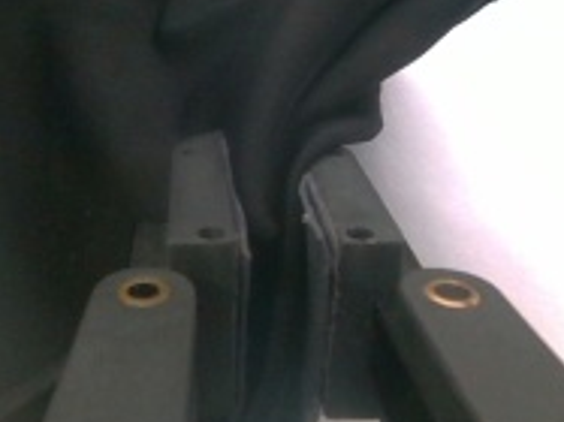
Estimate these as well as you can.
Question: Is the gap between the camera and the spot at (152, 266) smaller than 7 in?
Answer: Yes

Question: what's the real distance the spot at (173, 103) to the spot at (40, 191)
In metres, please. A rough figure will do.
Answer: 0.04 m

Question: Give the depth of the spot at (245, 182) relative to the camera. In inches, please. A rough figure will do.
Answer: 4 in

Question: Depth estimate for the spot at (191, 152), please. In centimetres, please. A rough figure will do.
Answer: 11 cm

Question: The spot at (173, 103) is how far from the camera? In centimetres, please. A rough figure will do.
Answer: 16 cm

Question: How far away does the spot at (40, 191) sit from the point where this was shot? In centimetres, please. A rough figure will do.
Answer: 16 cm

